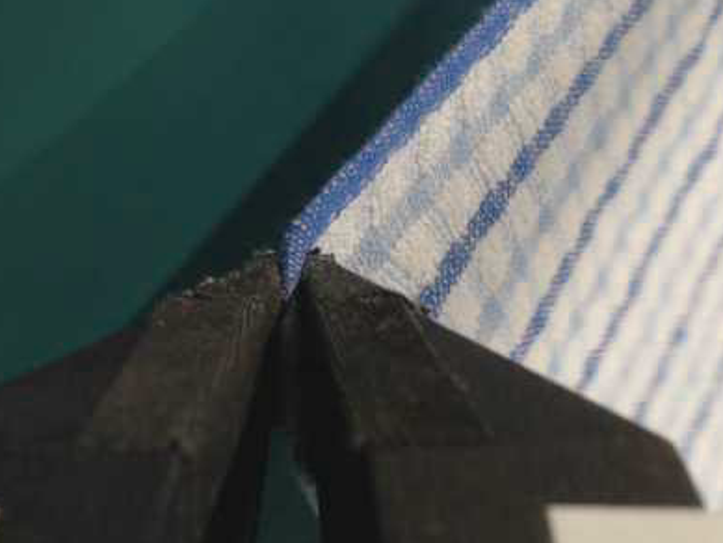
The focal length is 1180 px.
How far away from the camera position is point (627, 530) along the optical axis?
0.250 ft

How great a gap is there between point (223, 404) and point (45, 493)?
2.8 cm

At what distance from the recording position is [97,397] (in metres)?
0.099

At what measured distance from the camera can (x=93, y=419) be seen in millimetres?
93

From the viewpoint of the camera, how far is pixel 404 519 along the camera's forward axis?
7.8 centimetres

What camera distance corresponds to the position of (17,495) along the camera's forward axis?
0.079m

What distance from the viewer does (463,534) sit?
0.252 ft

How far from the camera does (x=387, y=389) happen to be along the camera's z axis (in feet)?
0.342

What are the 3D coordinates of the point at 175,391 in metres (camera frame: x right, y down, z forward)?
(-0.015, 0.010, 0.098)

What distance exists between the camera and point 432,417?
99mm

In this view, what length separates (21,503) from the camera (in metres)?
0.078

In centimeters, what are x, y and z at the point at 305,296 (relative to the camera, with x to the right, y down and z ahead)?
(-0.7, 0.3, 14.2)

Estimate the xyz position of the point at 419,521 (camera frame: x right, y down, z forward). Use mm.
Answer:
(4, 16, 78)
